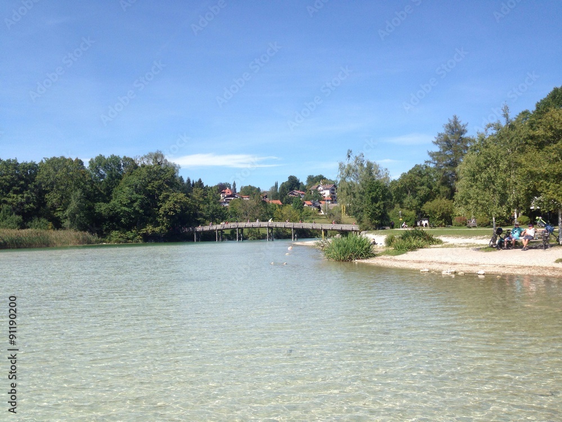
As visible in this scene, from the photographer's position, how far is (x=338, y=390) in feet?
22.2

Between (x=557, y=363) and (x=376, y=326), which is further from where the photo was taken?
(x=376, y=326)

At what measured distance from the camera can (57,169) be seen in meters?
77.8

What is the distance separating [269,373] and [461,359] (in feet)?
11.6

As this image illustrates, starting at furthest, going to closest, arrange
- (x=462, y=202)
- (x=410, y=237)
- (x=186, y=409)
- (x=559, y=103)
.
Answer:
(x=559, y=103), (x=410, y=237), (x=462, y=202), (x=186, y=409)

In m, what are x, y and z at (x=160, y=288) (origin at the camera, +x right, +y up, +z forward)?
(-5.00, -3.21, 18.08)

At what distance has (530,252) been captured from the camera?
22.4 m

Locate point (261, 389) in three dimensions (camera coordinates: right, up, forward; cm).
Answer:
(-32, -282, 691)

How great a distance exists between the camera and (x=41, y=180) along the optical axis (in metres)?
74.0

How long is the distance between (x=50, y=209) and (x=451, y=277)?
73151mm

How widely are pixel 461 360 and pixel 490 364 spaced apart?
49 cm

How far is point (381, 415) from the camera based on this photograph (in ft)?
19.3

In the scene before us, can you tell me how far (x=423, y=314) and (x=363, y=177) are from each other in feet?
162

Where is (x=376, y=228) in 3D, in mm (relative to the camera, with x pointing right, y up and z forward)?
(11947, -2207, 54344)

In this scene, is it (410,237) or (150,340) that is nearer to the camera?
(150,340)

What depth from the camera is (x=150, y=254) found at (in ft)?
139

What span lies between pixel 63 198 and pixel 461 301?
74345mm

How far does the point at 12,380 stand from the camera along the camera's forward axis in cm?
749

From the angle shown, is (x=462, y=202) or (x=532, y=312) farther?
(x=462, y=202)

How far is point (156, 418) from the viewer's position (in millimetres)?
5926

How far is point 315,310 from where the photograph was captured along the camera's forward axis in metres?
12.8

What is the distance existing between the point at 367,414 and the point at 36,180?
3177 inches

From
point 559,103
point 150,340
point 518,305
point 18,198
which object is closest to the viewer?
point 150,340
